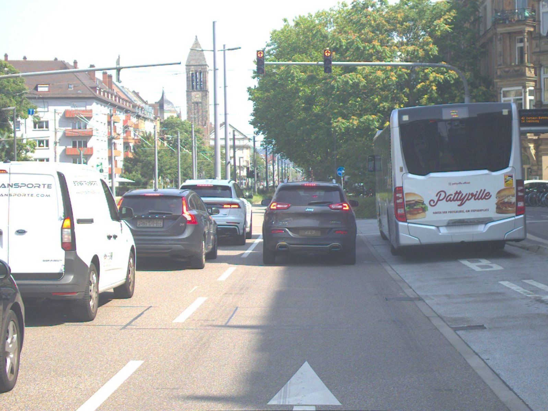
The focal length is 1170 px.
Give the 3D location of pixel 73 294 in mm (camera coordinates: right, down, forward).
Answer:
(-2162, 952, 12669)

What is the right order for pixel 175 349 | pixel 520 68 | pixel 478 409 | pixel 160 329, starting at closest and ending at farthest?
pixel 478 409
pixel 175 349
pixel 160 329
pixel 520 68

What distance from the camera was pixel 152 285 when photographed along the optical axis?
18.2 metres

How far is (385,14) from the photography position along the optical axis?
260ft

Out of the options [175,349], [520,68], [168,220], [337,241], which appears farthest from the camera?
[520,68]

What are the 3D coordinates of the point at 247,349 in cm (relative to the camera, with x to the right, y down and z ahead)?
(-26, 136, 1111)

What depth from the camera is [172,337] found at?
11950 mm

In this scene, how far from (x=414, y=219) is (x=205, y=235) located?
420 centimetres

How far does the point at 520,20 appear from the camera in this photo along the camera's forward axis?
7623 cm

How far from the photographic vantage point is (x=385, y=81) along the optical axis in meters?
77.5

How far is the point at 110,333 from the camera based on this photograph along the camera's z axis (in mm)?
12340

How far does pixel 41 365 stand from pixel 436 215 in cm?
1333

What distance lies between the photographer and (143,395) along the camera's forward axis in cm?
873

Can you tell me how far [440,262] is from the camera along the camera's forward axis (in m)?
22.8

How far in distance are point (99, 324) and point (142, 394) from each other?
4385mm

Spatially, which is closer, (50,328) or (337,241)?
(50,328)

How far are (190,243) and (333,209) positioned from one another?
118 inches

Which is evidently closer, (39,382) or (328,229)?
(39,382)

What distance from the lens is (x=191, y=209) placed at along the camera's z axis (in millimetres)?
21021

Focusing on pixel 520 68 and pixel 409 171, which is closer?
pixel 409 171

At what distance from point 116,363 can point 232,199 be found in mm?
18701

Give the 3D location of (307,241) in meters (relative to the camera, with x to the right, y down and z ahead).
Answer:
(0.64, 0.68, 22.30)

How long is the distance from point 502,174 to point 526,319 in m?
9.50
